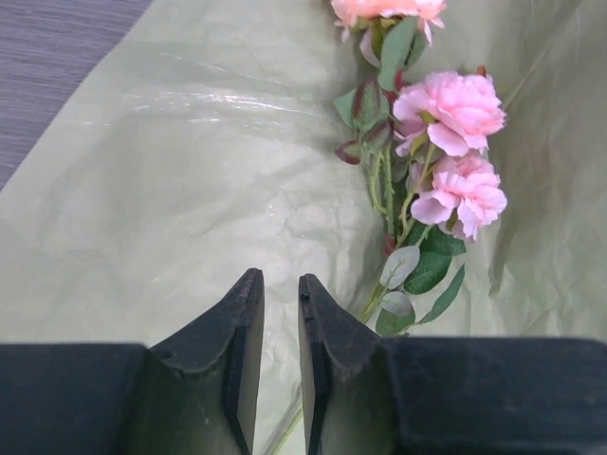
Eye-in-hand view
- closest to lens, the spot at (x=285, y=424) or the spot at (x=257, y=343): The spot at (x=257, y=343).
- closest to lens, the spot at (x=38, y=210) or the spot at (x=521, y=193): The spot at (x=38, y=210).
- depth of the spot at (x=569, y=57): 28 centimeters.
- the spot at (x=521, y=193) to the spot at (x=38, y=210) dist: 35 centimeters.
